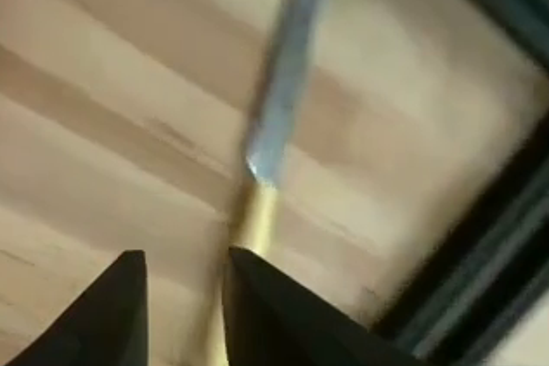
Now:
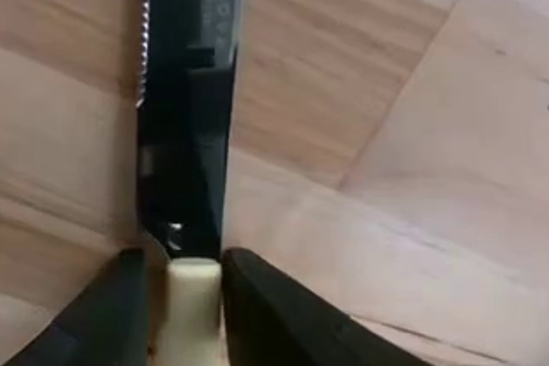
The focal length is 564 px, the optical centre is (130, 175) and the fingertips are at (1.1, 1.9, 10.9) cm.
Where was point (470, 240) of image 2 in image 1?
[365, 190]
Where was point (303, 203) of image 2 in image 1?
[306, 167]
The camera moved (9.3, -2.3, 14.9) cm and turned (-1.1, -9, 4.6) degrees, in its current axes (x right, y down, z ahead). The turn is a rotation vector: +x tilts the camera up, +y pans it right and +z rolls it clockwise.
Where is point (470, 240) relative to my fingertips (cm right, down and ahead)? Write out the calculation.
In image 1: (365, 190)
Lens distortion: small
With the camera's turn undone = (365, 190) rotated by (1.1, 9, -4.6) degrees = (477, 156)
Disparity in y = 156 − 240 = -84 px
Pixels from centre = 156 − 175 = -19 px
Depth = (focal length × move down − pixels from centre × move ahead) / disparity = (564 × (-2.3) − (-19) × 14.9) / (-84) = (-1297.2 − (-283.1)) / (-84) = -1014.1 / (-84) = 12.1 cm
Right of the camera = (x − centre x) × depth / focal length = (470 − 130) × 12.1 / 564 = 7.3 cm
Down from the camera = (y − centre y) × depth / focal length = (240 − 175) × 12.1 / 564 = 1.4 cm
Offset = (right, down, depth) − fingertips = (7.3, 1.4, 12.1) − (1.1, 1.9, 10.9) = (6.2, -0.5, 1.2) cm
Between the fingers? no
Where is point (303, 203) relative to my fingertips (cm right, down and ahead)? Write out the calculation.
In image 1: (306, 167)
Lens distortion: small
With the camera's turn undone = (306, 167) rotated by (1.1, 9, -4.6) degrees = (407, 137)
Disparity in x = 407 − 303 = 104 px
Pixels from centre = 407 − 130 = 277 px
Depth = (focal length × move right − pixels from centre × move ahead) / disparity = (564 × 9.3 − 277 × 14.9) / 104 = (5245.2 − 4127.3) / 104 = 1117.9 / 104 = 10.7 cm
Right of the camera = (x − centre x) × depth / focal length = (303 − 130) × 10.7 / 564 = 3.3 cm
Down from the camera = (y − centre y) × depth / focal length = (203 − 175) × 10.7 / 564 = 0.5 cm
Offset = (right, down, depth) − fingertips = (3.3, 0.5, 10.7) − (1.1, 1.9, 10.9) = (2.2, -1.4, -0.2) cm
Between the fingers? maybe
